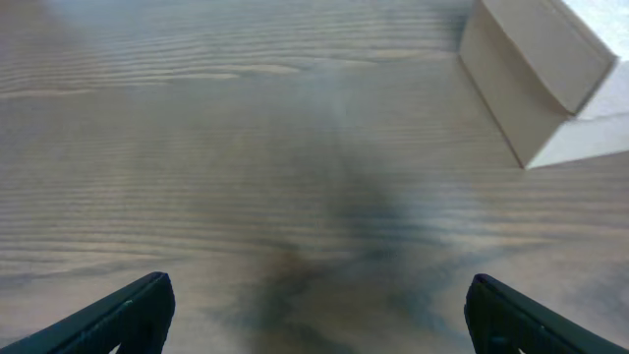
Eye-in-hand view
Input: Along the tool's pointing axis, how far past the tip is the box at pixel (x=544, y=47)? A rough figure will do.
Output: That'd be 13 cm.
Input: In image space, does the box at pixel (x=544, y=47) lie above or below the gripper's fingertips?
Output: In the frame, the box at pixel (x=544, y=47) is above the gripper's fingertips.
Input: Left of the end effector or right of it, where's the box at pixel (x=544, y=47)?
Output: It's right for the box at pixel (x=544, y=47).
